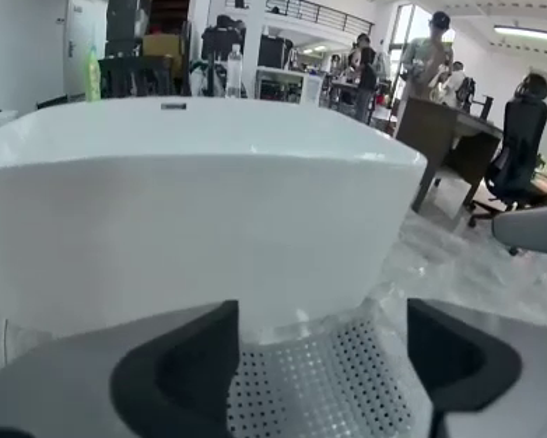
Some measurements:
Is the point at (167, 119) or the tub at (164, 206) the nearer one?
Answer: The tub at (164, 206)
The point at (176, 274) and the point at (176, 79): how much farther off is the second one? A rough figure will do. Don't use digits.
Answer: Two hundred twenty-eight centimetres
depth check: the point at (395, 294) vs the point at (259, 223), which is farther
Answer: The point at (395, 294)
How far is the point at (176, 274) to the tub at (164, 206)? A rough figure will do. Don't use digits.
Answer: Sixteen centimetres
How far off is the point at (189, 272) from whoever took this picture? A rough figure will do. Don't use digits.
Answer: Forty-four centimetres
